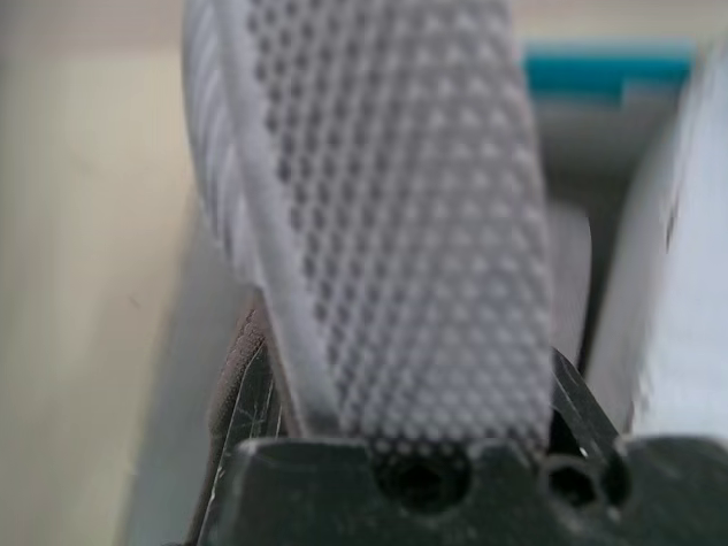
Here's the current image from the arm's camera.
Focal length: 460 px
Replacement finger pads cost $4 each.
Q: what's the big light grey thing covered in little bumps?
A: looks like a shoe sole
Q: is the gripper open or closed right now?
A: It's partly open, with the grey textured item between its fingers.
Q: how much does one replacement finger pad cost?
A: $4
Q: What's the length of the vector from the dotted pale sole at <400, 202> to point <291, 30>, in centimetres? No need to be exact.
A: 3 cm
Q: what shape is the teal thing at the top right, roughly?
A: a straight horizontal strip
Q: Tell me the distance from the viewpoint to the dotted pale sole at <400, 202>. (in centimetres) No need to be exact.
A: 6 cm
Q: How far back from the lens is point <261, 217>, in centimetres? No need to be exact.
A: 7 cm
